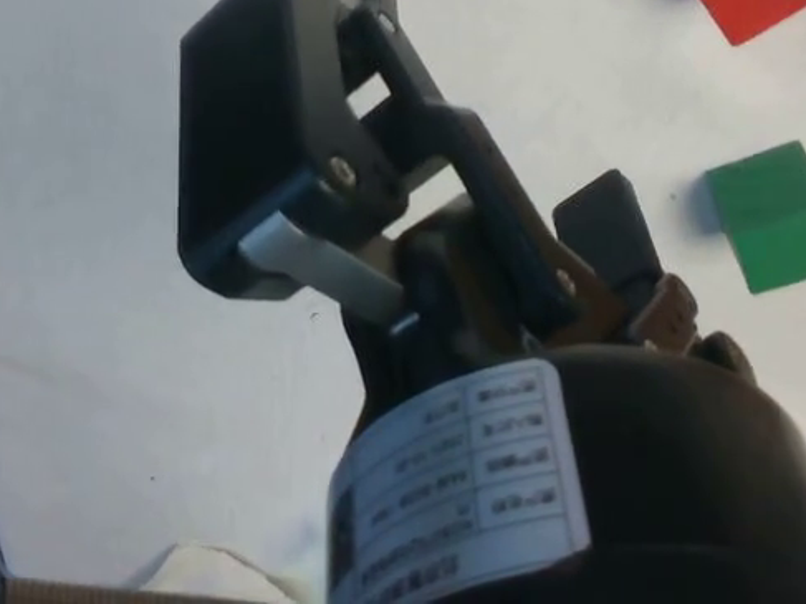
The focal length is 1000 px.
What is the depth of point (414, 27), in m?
0.476
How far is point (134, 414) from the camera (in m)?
0.678
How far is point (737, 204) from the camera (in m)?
0.518
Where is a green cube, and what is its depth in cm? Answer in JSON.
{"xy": [773, 202], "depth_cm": 50.8}
